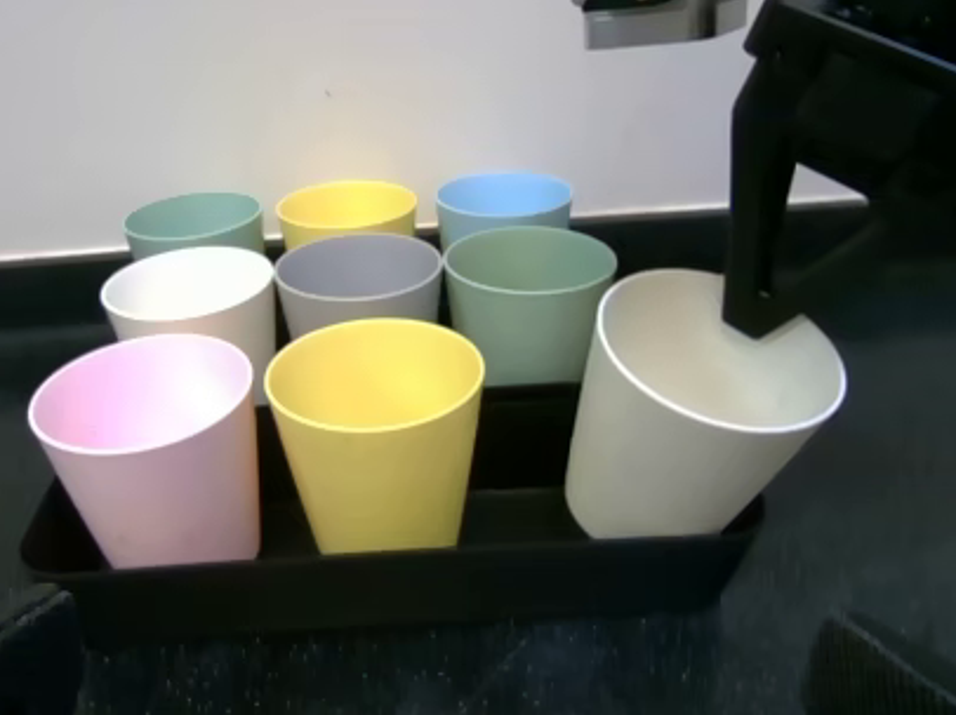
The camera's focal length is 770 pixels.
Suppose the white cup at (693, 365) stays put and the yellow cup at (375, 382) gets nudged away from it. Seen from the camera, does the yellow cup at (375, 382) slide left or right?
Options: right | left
left
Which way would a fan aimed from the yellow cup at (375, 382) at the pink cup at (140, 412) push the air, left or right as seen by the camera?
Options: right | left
left
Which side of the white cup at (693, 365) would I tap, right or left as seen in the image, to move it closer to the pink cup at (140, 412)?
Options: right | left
right
